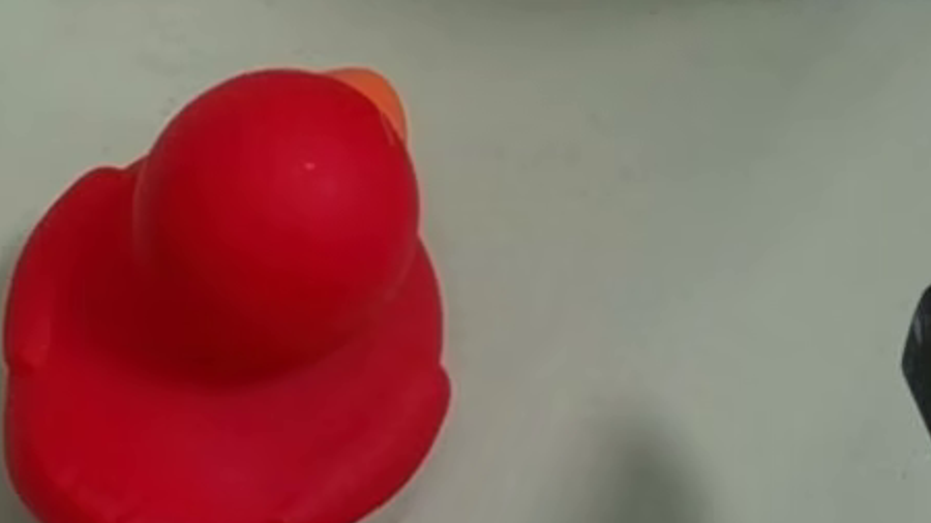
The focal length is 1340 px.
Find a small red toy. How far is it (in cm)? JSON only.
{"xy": [224, 294], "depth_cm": 11.7}
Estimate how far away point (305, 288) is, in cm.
11.6
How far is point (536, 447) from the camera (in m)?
0.151
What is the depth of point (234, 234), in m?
0.114
